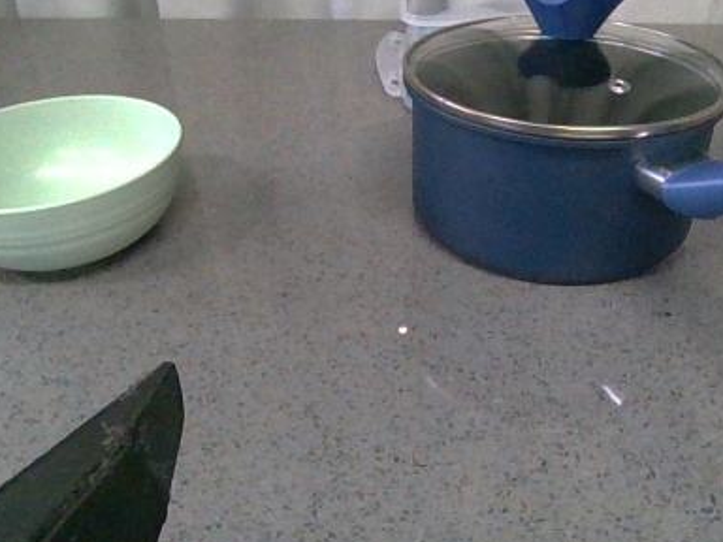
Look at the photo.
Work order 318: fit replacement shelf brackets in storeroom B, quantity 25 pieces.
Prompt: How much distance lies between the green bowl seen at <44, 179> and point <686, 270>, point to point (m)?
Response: 0.370

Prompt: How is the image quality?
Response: Slightly soft and grainy, with dull lighting

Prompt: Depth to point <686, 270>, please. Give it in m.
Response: 0.386

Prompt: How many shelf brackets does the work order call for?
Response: 25 pieces

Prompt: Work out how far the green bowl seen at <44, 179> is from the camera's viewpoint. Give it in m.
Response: 0.454

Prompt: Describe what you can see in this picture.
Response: A pale green bowl and a dark blue pot with a glass lid sit on a speckled grey surface, with a dark object poking in at the lower left.

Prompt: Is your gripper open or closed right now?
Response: I can't tell, because only one dark piece that may be part of the gripper is in view.

